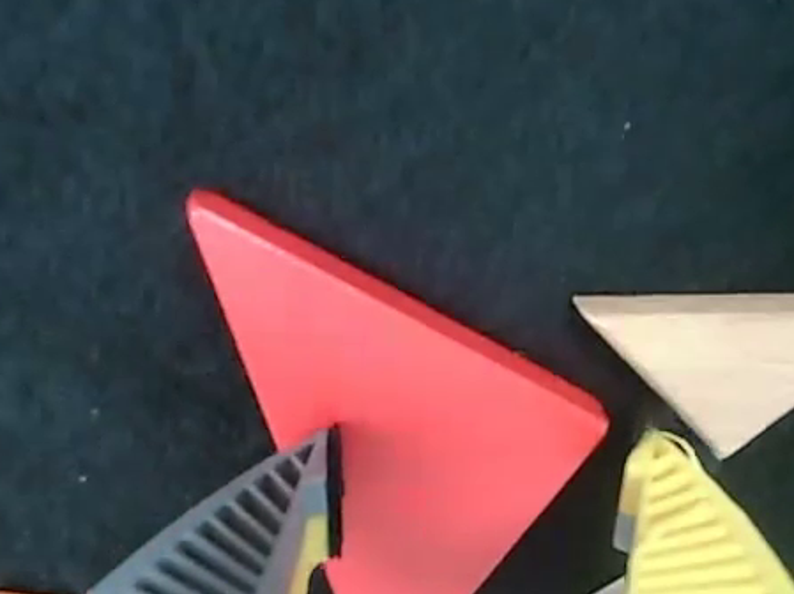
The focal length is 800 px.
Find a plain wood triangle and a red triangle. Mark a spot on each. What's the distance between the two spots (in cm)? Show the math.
Plain wood triangle: at (743, 352), depth ≈ 11.6 cm
Red triangle: at (398, 386), depth ≈ 11.7 cm
Offset in the image plane ≈ 5.0 cm
Depth offset = 11.7 − 11.6 = 0.1 cm
Distance = √(offset in the image plane² + depth offset²) = √(5.0² + 0.1²) = 5.0 cm
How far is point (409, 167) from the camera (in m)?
0.106
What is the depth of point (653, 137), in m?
0.106
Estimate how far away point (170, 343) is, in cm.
11.5
